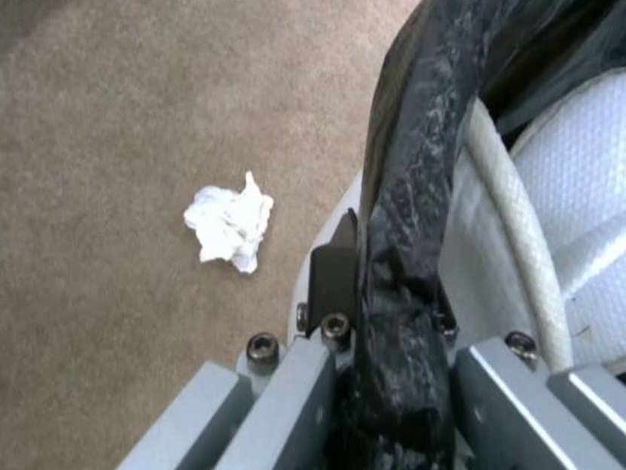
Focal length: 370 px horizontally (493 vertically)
Say the depth of the surface at (71, 442).
35.8 cm
Are the camera and the surface at (36, 411) separated by more than 50 cm?
no
How far away does the surface at (433, 222) sit from the point where this was shot?
8.2 cm
What is the depth value of the surface at (151, 347)?
40.0 cm
Checking: how far is the surface at (342, 383) from my camera right now?
9.1 cm
Report the depth value at the surface at (91, 9).
50.9 cm
How far are the surface at (36, 411) and the surface at (151, 347) from each other?
10.6 cm
